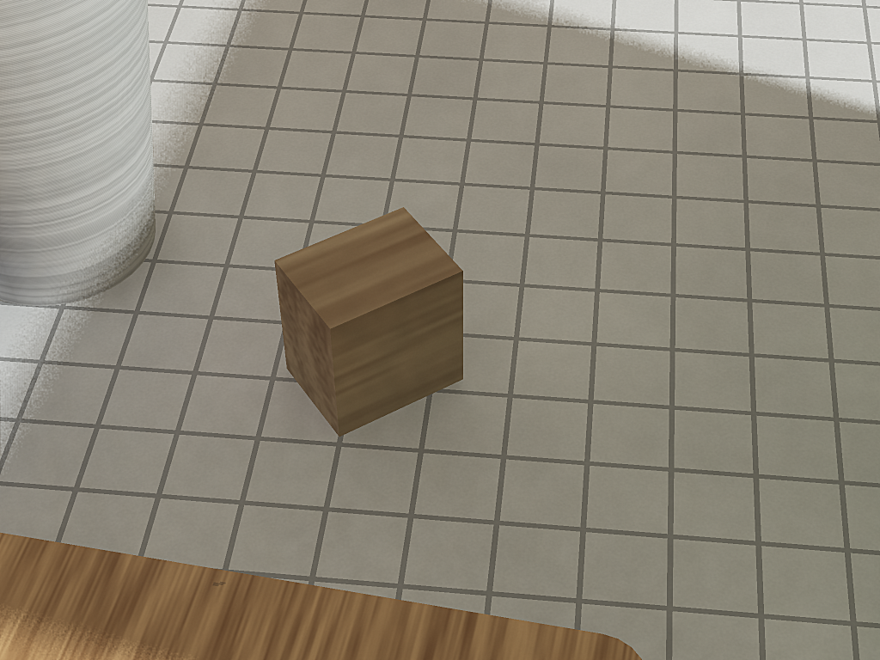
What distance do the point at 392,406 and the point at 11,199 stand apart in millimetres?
101

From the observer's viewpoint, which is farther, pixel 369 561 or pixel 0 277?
pixel 0 277

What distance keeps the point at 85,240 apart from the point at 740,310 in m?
0.16

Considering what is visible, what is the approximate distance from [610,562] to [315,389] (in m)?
0.08

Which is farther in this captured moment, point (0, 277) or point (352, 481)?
point (0, 277)

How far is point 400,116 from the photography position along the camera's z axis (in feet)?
1.51

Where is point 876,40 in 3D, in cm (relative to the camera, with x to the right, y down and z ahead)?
(13.0, -8.6, 48.4)

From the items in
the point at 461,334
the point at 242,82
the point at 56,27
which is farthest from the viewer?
the point at 242,82

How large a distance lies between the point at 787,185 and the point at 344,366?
0.15m

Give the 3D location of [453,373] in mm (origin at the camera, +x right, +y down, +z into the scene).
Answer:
(3, 10, 385)

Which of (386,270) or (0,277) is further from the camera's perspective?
(0,277)

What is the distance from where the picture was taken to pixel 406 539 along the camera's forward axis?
1.164ft

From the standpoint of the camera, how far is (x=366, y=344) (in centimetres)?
36.0

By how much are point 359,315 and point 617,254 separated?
3.64 inches

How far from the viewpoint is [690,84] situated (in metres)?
0.47

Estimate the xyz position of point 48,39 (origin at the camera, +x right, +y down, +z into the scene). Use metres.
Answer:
(-0.083, -0.062, 0.345)

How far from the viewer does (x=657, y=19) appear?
0.49 metres

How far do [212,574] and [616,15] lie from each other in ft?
0.76

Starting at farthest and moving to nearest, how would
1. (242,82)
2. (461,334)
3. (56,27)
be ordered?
(242,82) → (461,334) → (56,27)

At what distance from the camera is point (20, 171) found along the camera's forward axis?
37.0cm

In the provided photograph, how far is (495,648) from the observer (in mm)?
334

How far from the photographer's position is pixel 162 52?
1.587ft

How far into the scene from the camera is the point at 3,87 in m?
0.35
